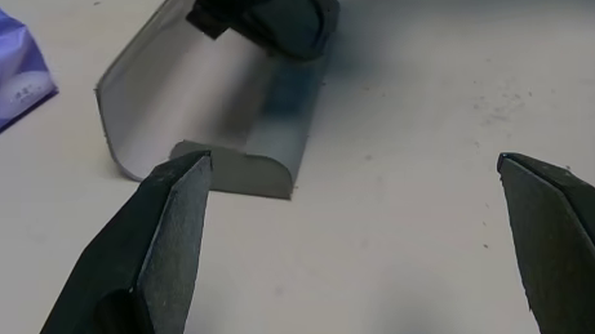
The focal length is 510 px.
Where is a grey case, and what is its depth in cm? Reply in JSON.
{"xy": [217, 108], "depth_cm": 26.6}
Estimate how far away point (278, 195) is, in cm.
22.3
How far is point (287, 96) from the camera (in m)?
0.241
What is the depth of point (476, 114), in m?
0.262
